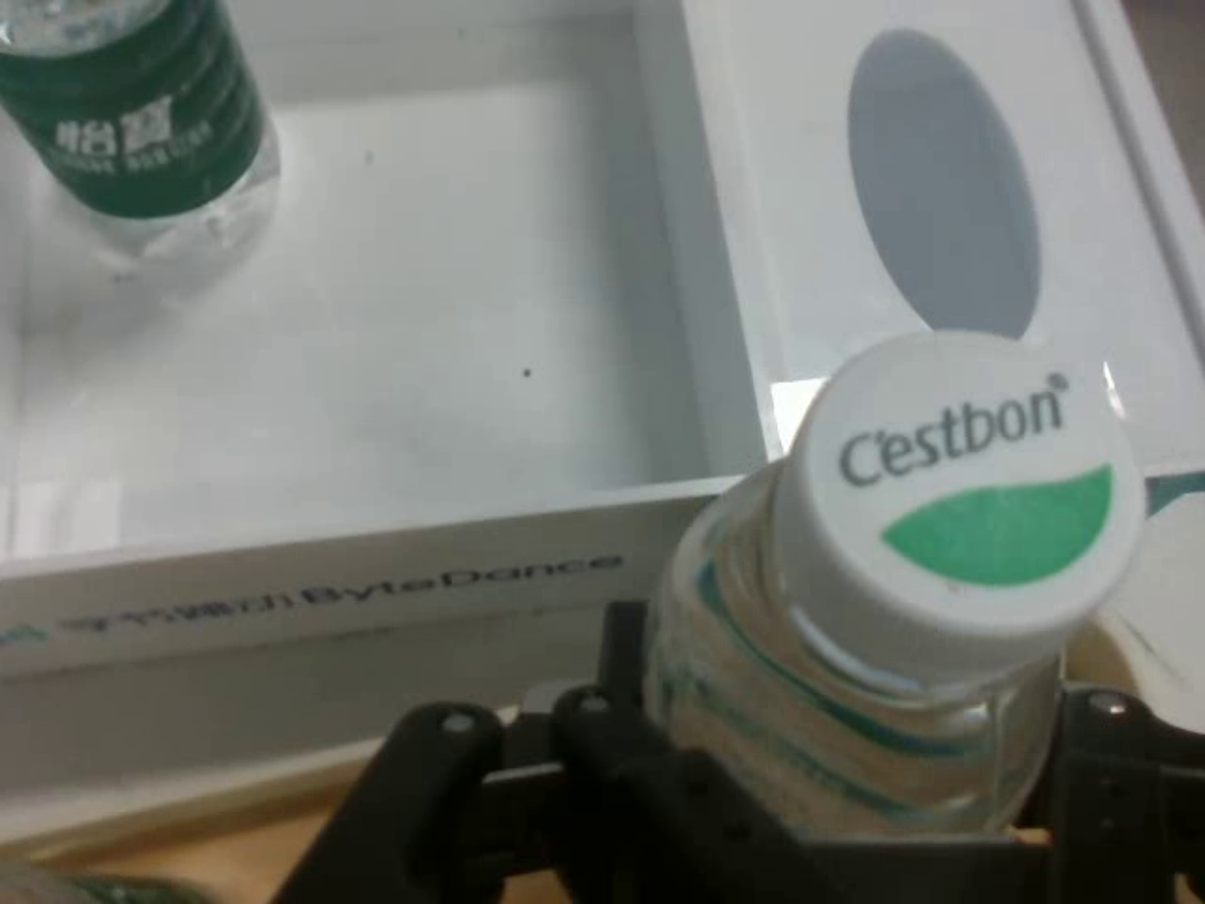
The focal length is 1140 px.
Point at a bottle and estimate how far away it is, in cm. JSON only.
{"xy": [132, 95], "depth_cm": 26.4}
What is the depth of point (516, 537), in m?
0.24
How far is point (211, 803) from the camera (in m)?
0.28
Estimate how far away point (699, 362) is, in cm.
30.9
